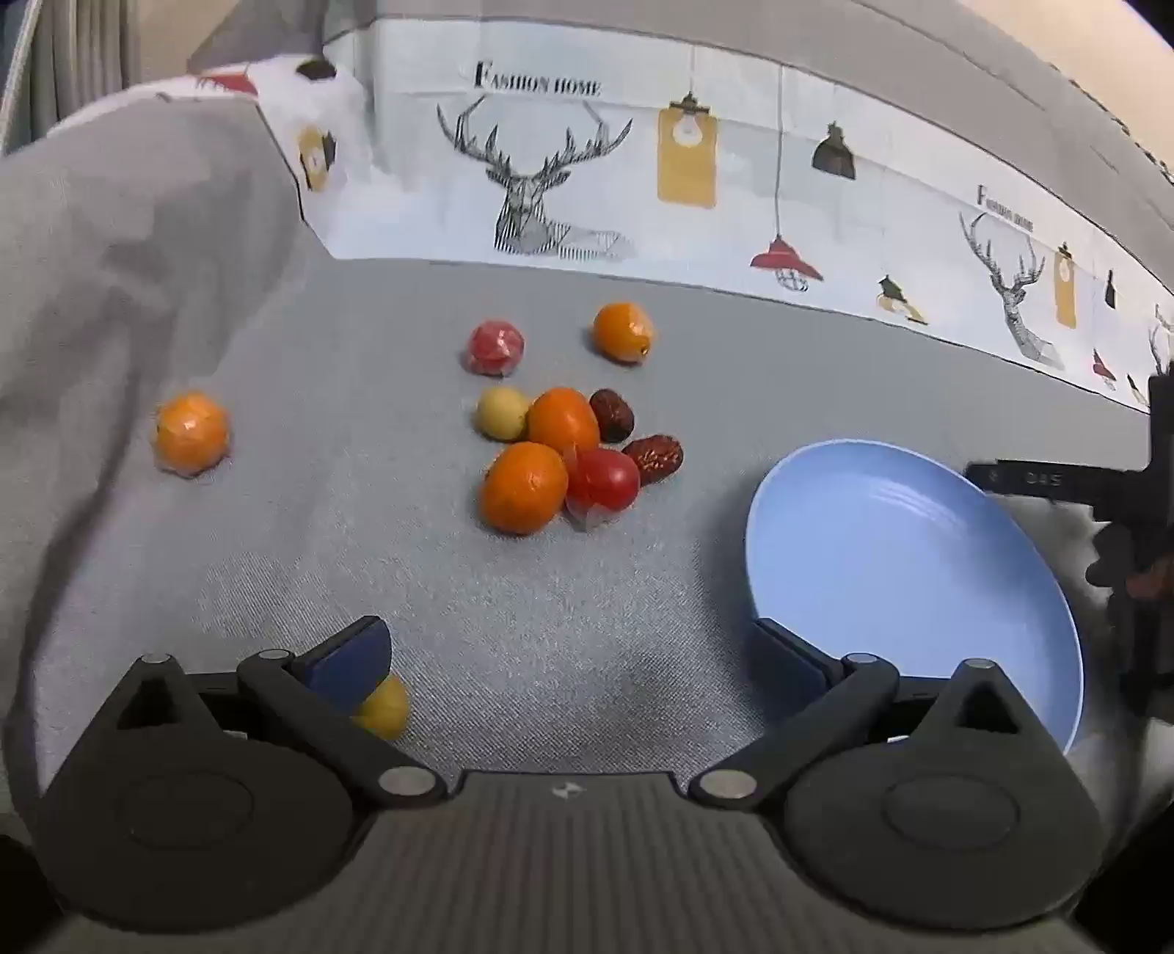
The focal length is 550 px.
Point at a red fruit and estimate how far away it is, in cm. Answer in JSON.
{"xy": [495, 349], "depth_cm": 29.2}
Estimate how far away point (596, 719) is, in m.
0.18
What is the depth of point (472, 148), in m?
0.45
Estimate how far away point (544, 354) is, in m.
0.33
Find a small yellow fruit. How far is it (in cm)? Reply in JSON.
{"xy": [503, 409], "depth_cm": 25.7}
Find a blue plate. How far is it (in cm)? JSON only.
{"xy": [878, 551], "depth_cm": 24.1}
